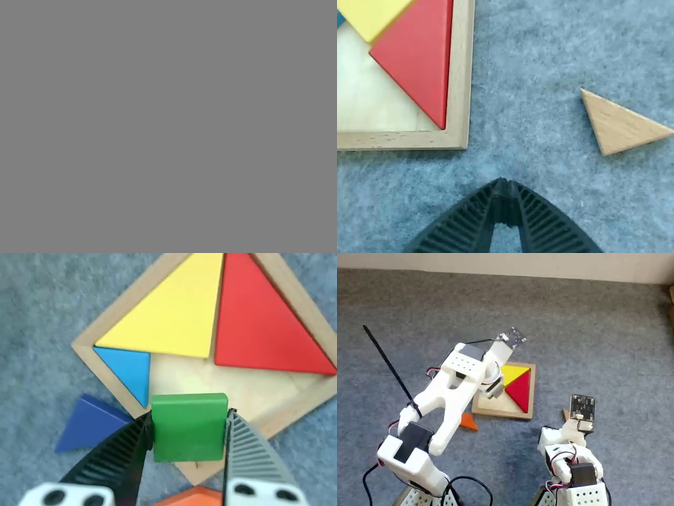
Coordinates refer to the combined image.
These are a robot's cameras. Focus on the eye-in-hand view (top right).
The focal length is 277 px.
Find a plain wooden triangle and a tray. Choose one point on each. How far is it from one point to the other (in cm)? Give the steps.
Plain wooden triangle: pixel (619, 125), depth ~ 12.6 cm
Tray: pixel (466, 78), depth ~ 14.9 cm
Difference across the image ~ 7.9 cm
Depth difference = 14.9 - 12.6 = 2.3 cm
Straight-line distance = sqrt(difference across the image**2 + depth difference**2) = sqrt(7.9**2 + 2.3**2) = 8.2 cm
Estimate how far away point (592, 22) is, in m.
0.146
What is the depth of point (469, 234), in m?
0.092
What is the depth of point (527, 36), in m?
0.151
